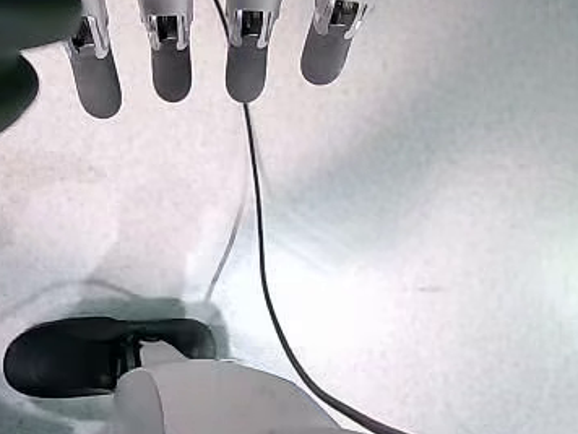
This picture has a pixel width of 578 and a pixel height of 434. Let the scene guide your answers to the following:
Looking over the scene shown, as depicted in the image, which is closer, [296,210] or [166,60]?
[166,60]

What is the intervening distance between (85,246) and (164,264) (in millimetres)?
87

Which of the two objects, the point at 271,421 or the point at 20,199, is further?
the point at 20,199

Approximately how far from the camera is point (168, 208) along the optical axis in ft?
1.78

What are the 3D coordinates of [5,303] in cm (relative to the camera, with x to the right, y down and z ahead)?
(-29.1, 8.9, 49.1)

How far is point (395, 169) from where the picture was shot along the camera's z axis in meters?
0.61

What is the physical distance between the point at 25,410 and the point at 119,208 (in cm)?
22.2

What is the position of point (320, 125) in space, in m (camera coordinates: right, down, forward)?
(0.034, -0.103, 0.594)

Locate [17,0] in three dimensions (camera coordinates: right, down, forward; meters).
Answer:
(-0.024, -0.019, 0.042)

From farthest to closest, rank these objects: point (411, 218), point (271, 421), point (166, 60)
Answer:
point (411, 218)
point (271, 421)
point (166, 60)

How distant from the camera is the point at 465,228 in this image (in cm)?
62.6

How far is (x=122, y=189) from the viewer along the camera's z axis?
533 mm

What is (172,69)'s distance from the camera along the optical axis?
0.17 meters

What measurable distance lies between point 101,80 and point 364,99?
1.629ft

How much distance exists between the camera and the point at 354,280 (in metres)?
0.59

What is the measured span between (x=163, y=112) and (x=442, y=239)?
34.5 centimetres

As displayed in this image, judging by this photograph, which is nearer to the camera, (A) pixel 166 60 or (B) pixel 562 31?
(A) pixel 166 60

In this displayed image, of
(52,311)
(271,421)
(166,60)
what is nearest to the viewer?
(166,60)

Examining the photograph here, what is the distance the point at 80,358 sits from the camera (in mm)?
455

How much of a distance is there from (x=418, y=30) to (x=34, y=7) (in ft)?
2.11

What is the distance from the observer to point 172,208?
1.787 feet

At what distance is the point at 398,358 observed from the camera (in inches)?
23.29

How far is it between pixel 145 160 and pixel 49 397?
10.15 inches
